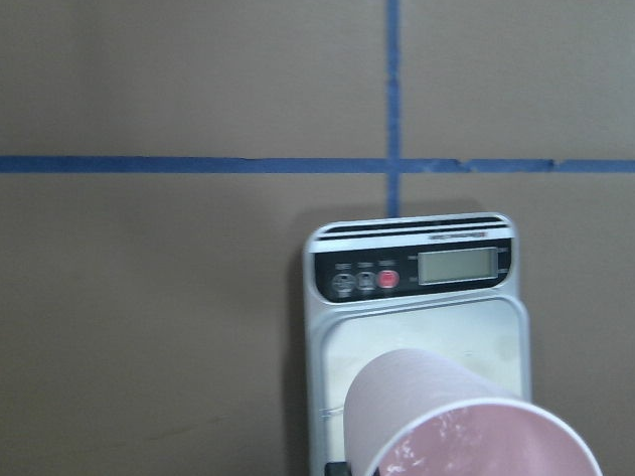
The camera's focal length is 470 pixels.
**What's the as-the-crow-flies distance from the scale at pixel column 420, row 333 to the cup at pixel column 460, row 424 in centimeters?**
9.5 cm

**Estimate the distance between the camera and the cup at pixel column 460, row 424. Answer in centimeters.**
20.5 cm

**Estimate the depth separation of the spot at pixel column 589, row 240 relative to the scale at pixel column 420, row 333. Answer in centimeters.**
6.3 cm

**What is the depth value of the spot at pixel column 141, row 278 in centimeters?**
28.8 cm

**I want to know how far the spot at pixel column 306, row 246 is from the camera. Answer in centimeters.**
29.4 cm

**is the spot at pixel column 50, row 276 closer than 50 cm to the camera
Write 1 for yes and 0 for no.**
1

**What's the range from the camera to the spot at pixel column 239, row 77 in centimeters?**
29.6 cm

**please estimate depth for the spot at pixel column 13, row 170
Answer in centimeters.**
27.0 cm

